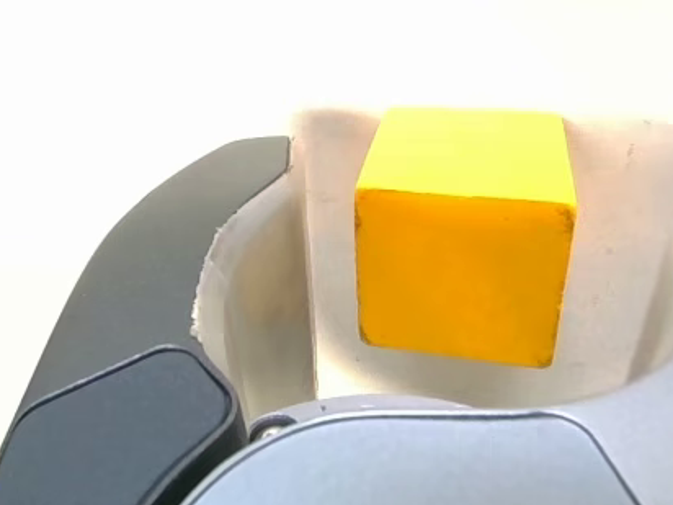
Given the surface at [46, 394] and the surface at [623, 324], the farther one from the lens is the surface at [623, 324].
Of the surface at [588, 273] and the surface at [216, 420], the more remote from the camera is the surface at [588, 273].
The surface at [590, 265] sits 15.8 centimetres from the camera.
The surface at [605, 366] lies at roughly 17.3 centimetres from the camera.
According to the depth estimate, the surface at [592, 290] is 16.1 centimetres from the camera.
